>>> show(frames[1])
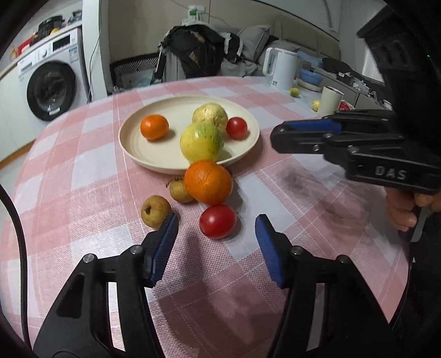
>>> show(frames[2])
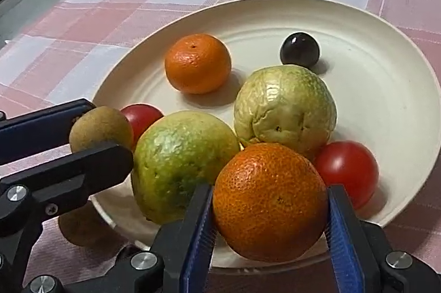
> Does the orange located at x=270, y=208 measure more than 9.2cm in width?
no
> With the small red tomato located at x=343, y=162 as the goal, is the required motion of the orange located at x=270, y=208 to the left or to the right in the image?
right
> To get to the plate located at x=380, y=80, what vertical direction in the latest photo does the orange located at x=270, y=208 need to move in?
up
